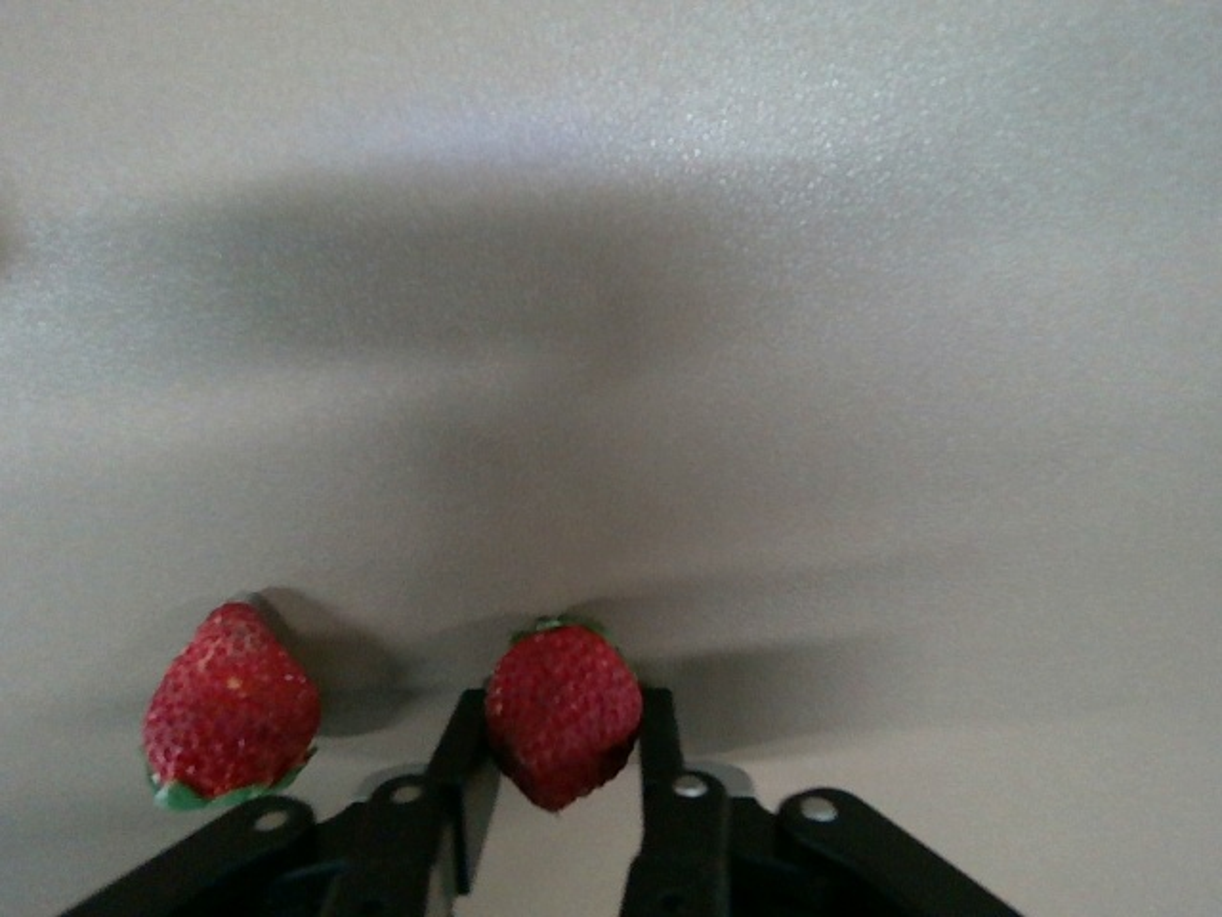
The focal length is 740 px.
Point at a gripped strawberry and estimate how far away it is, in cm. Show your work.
Position in the image: (562, 723)
Edge pixels: (515, 642), (608, 782)
Size in pixels = sqrt((608 - 515)^2 + (782 - 642)^2) = 168 px
Real size ≈ 3.2 cm
Depth = focal length * real size / size in pixels = 740 * 3.2 / 168 = 14.1 cm
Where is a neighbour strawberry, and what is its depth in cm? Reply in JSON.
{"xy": [231, 698], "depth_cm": 13.8}
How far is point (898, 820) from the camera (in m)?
0.168
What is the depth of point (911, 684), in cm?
15.6
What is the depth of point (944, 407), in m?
0.137
